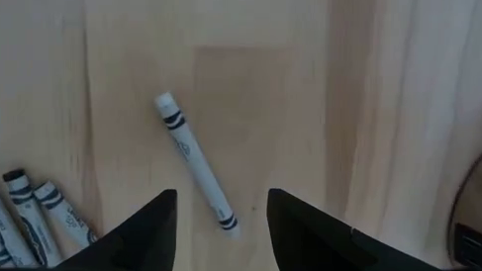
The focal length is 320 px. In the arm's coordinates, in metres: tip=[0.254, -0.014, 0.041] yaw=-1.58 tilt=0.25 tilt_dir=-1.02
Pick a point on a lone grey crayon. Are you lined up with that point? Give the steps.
Lone grey crayon: pixel (195, 161)
Going straight down, the gripper lands at: (194, 160)
Error right in the picture ≈ 0.000 m
Error up in the picture ≈ -0.001 m
Picture right, in the arm's axes = (cos(yaw), sin(yaw)) = (cos(-1.58), sin(-1.58)) = (-0.009, -1.000)
Picture up, in the arm's axes = (-sin(yaw), cos(yaw)) = (1.000, -0.009)
Move = error right × picture right + error up × picture up = 0.000 × (-0.009, -1.000) + (-0.001) × (1.000, -0.009) = (-0.001, 0.000) m
New position = tip + move = (0.254, -0.014) + (-0.001, 0.000) = (0.253, -0.014) m
Length of the move = √((-0.001)² + 0.000²) = 0.001 m
Lined up (within 0.02 m)? 0.001 < 0.02, so yes
